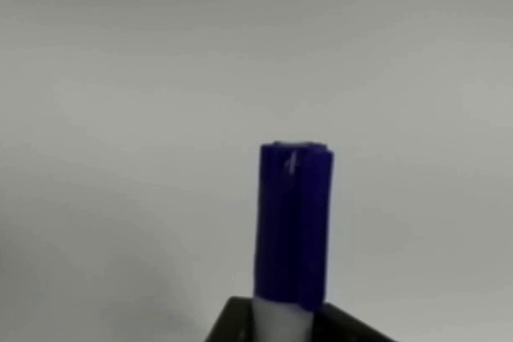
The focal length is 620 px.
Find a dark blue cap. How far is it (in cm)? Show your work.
Location: (295, 162)
Edges: (289, 302), (297, 143)
Span in pixels = √((297 - 289)² + (302 - 143)²) = 159 px
Actual span ≈ 4.0 cm
Distance = focal length · actual span / span in pixels = 620 · 4.0 / 159 = 15.6 cm
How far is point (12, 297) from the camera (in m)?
0.281
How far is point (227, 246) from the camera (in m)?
0.288
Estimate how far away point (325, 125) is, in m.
0.298
